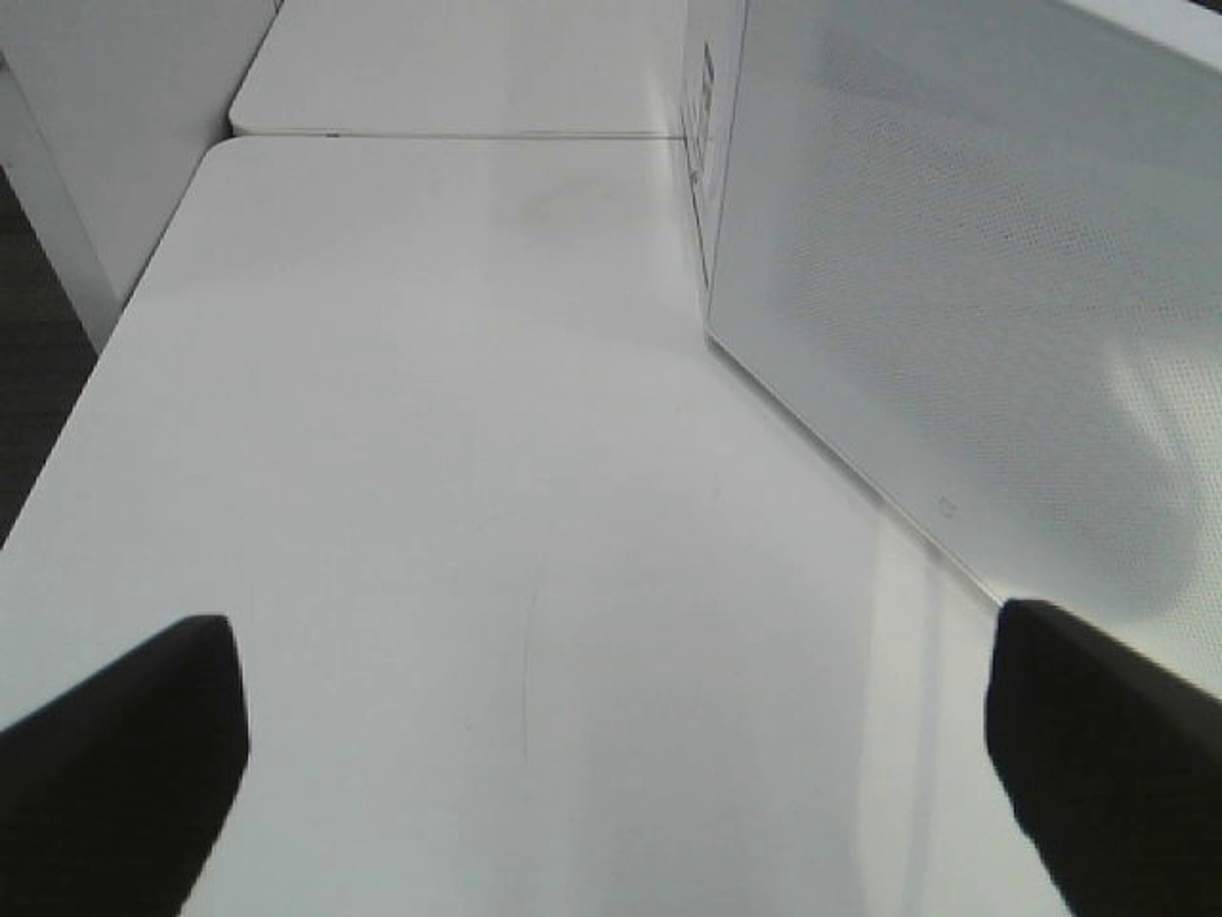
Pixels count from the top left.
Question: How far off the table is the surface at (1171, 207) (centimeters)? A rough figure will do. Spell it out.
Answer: twenty-one centimetres

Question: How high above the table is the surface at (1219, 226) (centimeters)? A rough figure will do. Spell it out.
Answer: twenty-one centimetres

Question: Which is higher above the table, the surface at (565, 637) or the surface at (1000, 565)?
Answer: the surface at (1000, 565)

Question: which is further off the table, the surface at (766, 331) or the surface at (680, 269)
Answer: the surface at (766, 331)

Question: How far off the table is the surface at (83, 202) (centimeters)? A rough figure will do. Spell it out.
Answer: seven centimetres

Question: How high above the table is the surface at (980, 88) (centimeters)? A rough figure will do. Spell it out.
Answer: twenty-two centimetres

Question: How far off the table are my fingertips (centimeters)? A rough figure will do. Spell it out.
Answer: twenty-seven centimetres

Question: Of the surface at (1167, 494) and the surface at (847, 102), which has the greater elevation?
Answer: the surface at (847, 102)

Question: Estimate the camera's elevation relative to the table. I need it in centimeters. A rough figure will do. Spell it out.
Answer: thirty-eight centimetres

